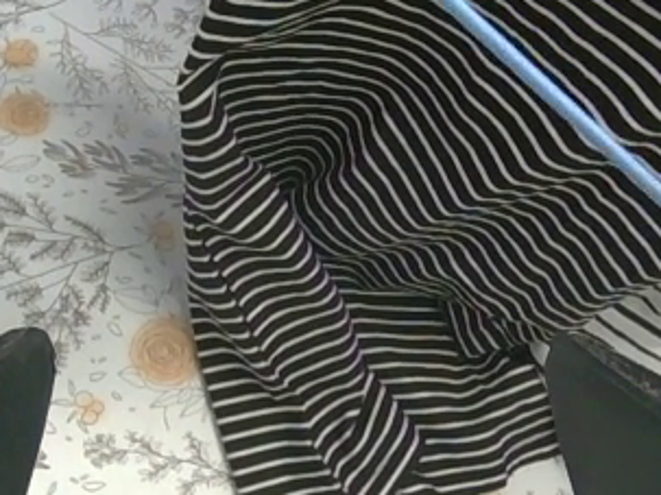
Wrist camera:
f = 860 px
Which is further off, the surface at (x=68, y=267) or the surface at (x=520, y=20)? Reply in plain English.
The surface at (x=68, y=267).
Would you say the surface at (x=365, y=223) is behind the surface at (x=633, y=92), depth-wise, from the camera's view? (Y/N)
Y
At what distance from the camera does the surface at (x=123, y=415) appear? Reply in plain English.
That's 45.7 cm.
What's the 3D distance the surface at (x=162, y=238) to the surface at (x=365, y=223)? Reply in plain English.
About 13.3 cm, straight-line.
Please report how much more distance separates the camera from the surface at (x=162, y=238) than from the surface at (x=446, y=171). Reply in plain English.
10.6 cm.
